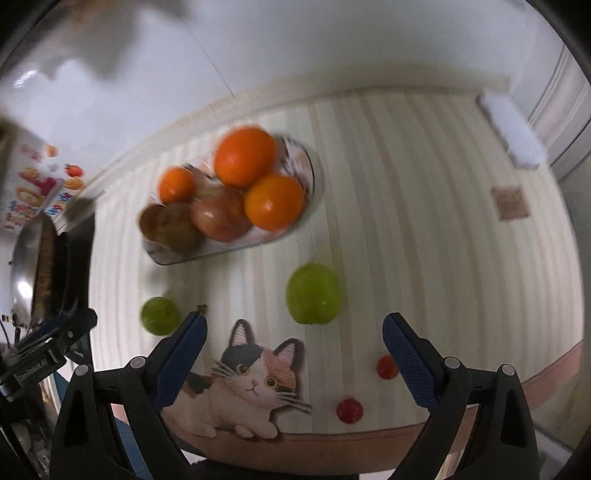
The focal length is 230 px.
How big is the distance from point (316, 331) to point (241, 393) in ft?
0.419

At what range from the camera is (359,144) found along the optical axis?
0.279 metres

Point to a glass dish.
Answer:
[307, 191]

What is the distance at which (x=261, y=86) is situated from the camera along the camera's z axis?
0.293m

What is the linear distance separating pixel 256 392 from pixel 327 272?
0.172 m

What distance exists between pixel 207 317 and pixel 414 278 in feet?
0.841

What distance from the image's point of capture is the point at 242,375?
24.6 centimetres

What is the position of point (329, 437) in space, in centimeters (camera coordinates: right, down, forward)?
(4.2, 22.2, 20.2)

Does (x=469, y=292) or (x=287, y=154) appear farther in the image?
(x=287, y=154)

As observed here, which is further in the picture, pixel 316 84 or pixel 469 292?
pixel 316 84

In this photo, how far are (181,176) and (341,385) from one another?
13.14 inches

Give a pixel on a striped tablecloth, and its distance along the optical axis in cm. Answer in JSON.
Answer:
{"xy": [424, 206], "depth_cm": 24.0}

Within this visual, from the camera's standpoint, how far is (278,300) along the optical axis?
0.258m

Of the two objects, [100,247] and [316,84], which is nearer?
[316,84]

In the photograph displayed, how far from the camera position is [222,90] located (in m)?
0.287

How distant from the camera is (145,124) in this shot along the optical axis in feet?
1.015

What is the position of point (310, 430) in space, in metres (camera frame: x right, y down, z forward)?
(0.020, 0.214, 0.210)

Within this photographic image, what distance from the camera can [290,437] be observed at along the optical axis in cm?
21.2

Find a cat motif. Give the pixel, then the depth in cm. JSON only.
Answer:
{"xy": [250, 384], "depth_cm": 24.1}

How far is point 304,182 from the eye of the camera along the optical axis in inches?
10.27
